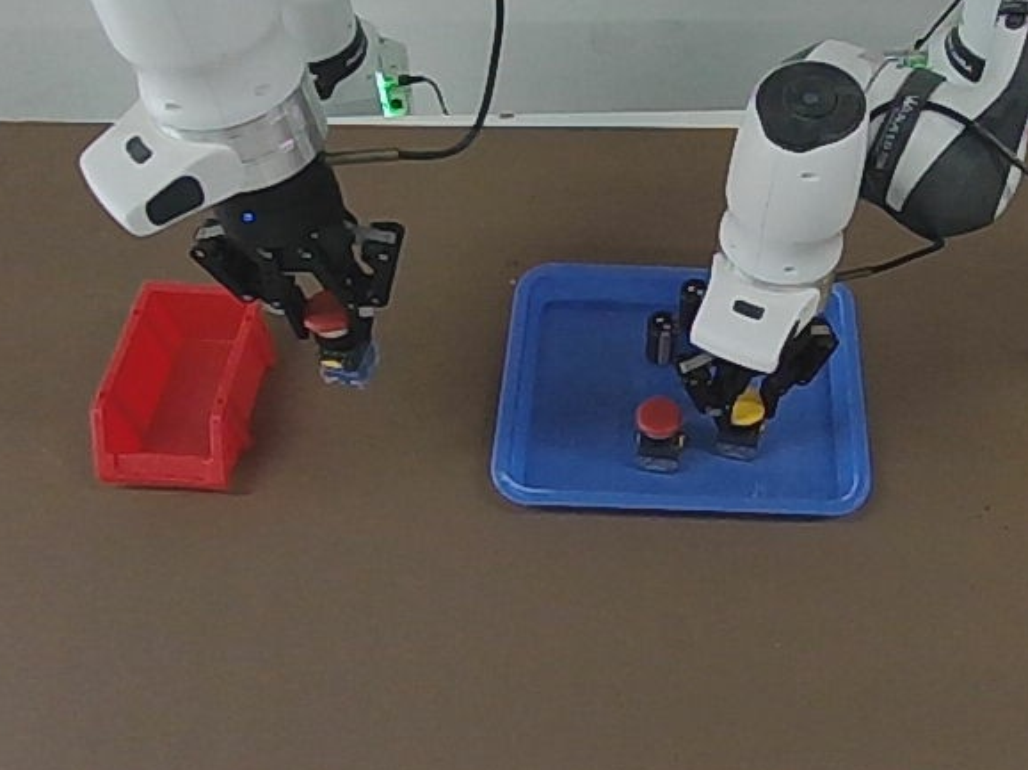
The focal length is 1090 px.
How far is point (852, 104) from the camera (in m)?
0.674
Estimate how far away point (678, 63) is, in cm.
197.1
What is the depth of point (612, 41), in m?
1.937
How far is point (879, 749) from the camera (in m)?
0.851
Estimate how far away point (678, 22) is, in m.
1.912
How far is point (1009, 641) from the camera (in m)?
0.901
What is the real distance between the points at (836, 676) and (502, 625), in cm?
27.6
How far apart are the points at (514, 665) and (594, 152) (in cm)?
58.3
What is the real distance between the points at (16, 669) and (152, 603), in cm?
10.8
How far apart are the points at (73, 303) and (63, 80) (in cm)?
107.1
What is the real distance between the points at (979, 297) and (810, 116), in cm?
50.6
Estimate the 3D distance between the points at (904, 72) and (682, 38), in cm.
124.3
